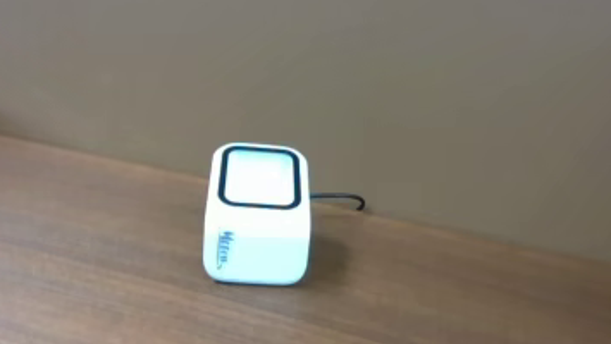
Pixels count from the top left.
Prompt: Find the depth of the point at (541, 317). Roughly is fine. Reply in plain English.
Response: The depth at the point at (541, 317) is 0.47 meters.

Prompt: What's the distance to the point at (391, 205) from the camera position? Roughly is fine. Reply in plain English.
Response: Seen from the camera, the point at (391, 205) lies at a depth of 0.64 meters.

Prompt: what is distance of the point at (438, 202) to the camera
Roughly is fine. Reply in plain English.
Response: The depth at the point at (438, 202) is 0.62 meters.

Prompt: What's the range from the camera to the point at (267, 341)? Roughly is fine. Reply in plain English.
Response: The point at (267, 341) lies at roughly 0.40 meters from the camera.

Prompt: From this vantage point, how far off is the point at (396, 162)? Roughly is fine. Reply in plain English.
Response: Seen from the camera, the point at (396, 162) lies at a depth of 0.62 meters.

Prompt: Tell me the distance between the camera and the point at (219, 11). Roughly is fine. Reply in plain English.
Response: The distance between the camera and the point at (219, 11) comes out to 0.62 meters.

